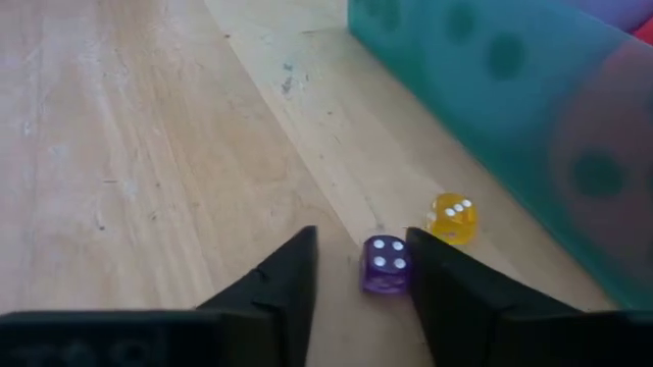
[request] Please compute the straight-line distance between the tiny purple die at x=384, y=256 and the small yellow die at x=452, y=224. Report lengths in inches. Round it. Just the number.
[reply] 1
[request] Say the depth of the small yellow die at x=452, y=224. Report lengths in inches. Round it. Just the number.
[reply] 4
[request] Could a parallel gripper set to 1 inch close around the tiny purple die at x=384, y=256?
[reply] Yes.
